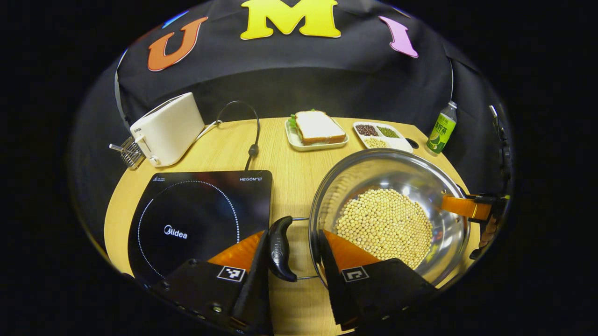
is the cooktop @ 196,219 further away than 31 centimetres from cam
Reply YES or NO.
Answer:
NO
camera to pixel 381,122 longer than camera to pixel 204,206? Reply YES or NO.
Answer:
YES
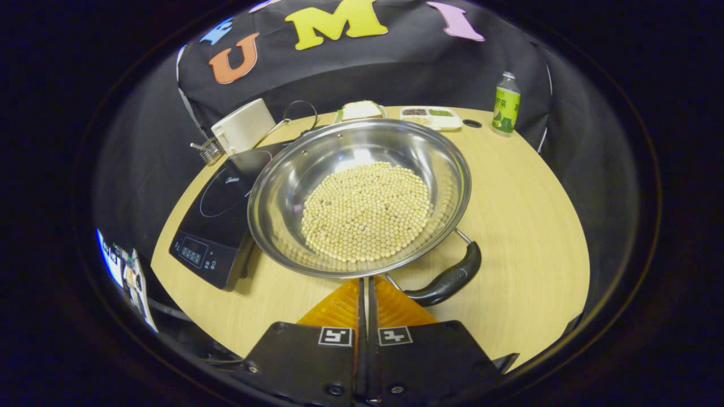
is the white divided tray @ 432,116 further away than 17 centimetres from cam
Reply YES or NO.
Answer:
YES
camera to the flat black induction cooktop @ 218,215 longer than camera to the white toaster @ 244,125? Reply YES or NO.
Answer:
NO
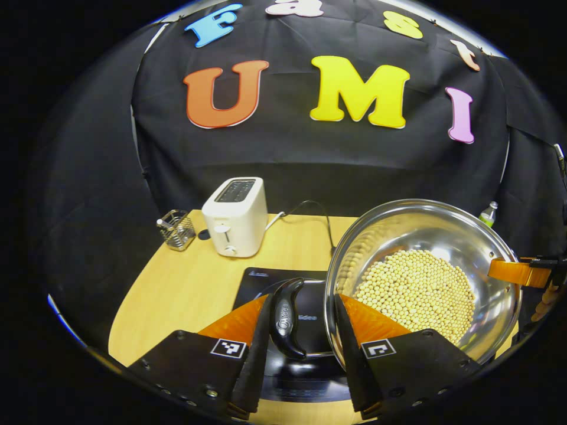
is the induction cooktop @ 303,331 further away than 13 centimetres from cam
Reply YES or NO.
Answer:
YES
camera to the pot @ 424,277 longer than camera to the table @ 181,289? Reply YES or NO.
Answer:
NO
